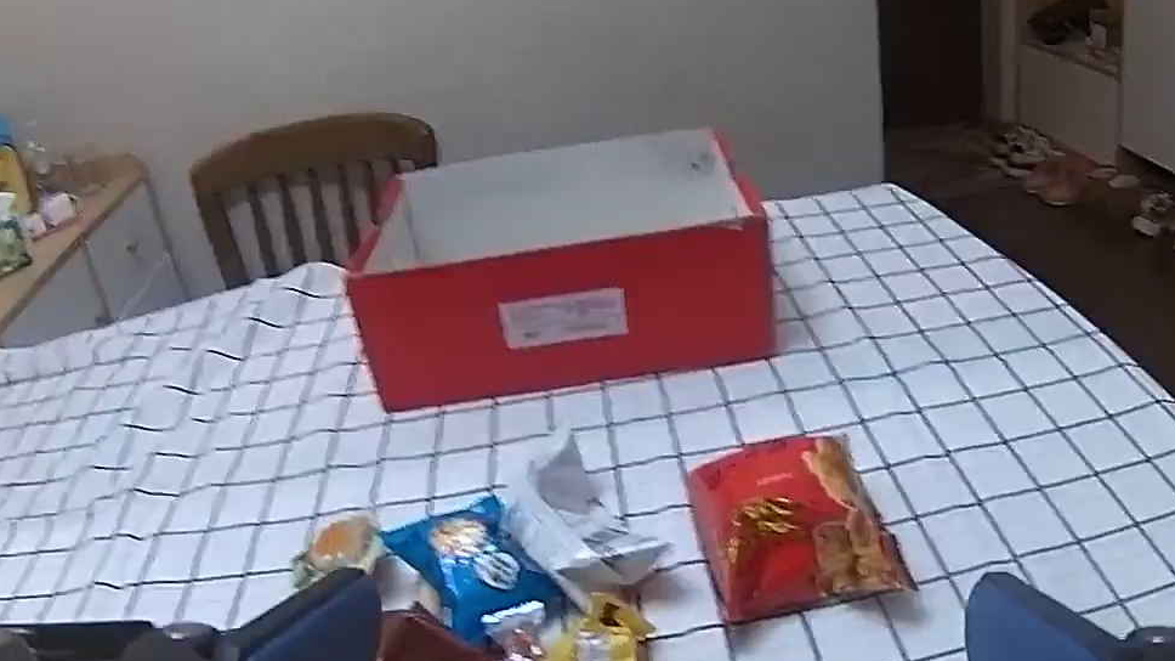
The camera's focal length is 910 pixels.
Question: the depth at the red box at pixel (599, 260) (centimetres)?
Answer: 56.8

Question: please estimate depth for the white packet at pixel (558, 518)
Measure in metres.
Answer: 0.435

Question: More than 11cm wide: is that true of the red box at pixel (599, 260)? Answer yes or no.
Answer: yes

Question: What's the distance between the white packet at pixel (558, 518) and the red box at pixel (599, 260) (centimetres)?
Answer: 19.4

